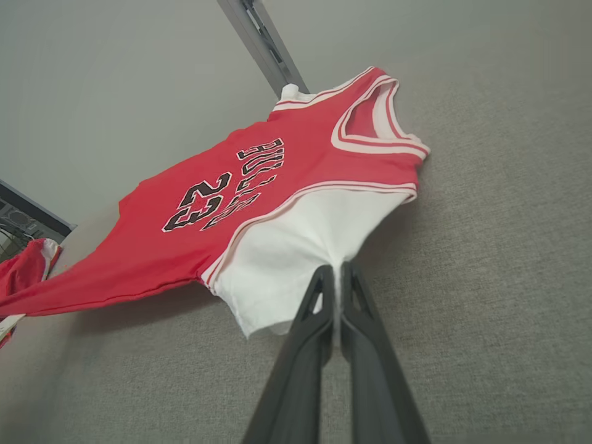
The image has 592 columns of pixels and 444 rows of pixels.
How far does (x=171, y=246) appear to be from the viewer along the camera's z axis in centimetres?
30.3

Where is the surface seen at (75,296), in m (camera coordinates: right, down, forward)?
(-0.199, 0.069, 0.292)

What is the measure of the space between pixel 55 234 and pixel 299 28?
5.697 feet

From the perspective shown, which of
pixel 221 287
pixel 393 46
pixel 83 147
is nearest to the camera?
pixel 221 287

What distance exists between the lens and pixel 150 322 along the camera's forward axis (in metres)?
0.292

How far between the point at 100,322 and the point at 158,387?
0.143 m

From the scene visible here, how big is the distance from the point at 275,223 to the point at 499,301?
132 millimetres

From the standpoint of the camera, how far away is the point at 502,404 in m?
0.123

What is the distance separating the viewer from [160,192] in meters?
0.462

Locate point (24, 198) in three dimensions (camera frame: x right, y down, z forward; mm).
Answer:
(-937, -78, 1150)

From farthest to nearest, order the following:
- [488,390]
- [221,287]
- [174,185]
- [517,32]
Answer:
[174,185] → [517,32] → [221,287] → [488,390]

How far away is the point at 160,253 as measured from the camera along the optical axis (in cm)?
29.4

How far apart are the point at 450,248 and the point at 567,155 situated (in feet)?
0.324

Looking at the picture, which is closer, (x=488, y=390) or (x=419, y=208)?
(x=488, y=390)

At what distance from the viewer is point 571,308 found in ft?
0.423

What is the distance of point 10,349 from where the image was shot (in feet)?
1.435

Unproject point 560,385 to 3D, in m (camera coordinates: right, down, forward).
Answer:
(0.118, 0.073, 0.115)

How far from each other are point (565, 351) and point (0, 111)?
1.246 m

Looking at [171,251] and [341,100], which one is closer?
[171,251]

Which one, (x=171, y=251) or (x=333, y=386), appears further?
(x=171, y=251)

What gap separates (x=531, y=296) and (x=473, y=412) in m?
0.066

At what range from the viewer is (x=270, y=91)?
75.1cm

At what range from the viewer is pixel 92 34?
0.715 meters
